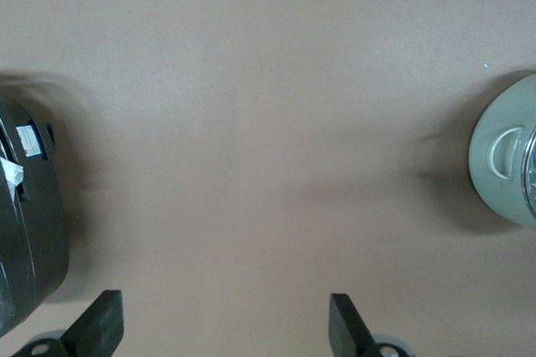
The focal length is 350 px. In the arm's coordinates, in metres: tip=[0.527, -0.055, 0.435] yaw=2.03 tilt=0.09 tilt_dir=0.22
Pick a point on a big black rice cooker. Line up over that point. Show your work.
Big black rice cooker: pixel (10, 230)
Going straight down, the gripper lands at: (248, 169)
Error right in the picture: about -0.307 m
Error up in the picture: about -0.049 m
Picture right, in the arm's axes = (cos(yaw), sin(yaw)) = (cos(2.03), sin(2.03)) = (-0.443, 0.896)
Picture up, in the arm's axes = (-sin(yaw), cos(yaw)) = (-0.896, -0.443)
Move = error right * picture right + error up * picture up = -0.307 * (-0.443, 0.896) + (-0.049) * (-0.896, -0.443) = (0.180, -0.253) m
New position = tip + move = (0.527, -0.055) + (0.180, -0.253) = (0.707, -0.308) m
Length of the move = sqrt(0.180^2 + (-0.253)^2) = 0.310 m
Lined up before the move (within 0.02 m)? 0.310 >= 0.02, so no
